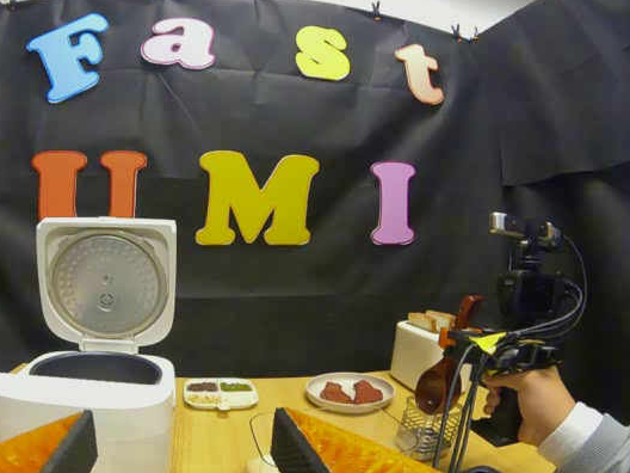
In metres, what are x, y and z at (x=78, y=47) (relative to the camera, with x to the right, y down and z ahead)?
(-0.674, -0.694, 0.879)

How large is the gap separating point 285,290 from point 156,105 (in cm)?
71.8

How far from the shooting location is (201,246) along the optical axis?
3.347 feet

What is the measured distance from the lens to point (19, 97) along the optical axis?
31.83 inches

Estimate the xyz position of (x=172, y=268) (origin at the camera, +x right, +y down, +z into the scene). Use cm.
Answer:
(-22.9, 5.8, 58.2)

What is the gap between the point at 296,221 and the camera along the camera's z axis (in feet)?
3.665

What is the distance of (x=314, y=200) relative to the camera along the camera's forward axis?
112.4 cm

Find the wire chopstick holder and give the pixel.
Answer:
[422, 430]

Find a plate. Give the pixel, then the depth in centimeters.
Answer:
(350, 394), 77.6 centimeters

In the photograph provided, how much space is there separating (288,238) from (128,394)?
80.7 cm

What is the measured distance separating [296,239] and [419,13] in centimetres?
119.9

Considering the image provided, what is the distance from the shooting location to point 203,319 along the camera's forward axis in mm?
1016

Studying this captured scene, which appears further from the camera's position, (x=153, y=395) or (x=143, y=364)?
(x=143, y=364)

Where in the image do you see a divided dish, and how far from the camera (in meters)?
(221,394), 0.726 meters

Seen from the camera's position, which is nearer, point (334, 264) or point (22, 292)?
point (22, 292)

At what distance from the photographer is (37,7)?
0.815 meters

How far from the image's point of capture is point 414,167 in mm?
1231

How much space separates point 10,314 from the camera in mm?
788

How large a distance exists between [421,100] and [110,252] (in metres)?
1.131

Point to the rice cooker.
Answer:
(129,438)

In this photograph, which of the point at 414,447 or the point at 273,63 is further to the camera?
the point at 273,63
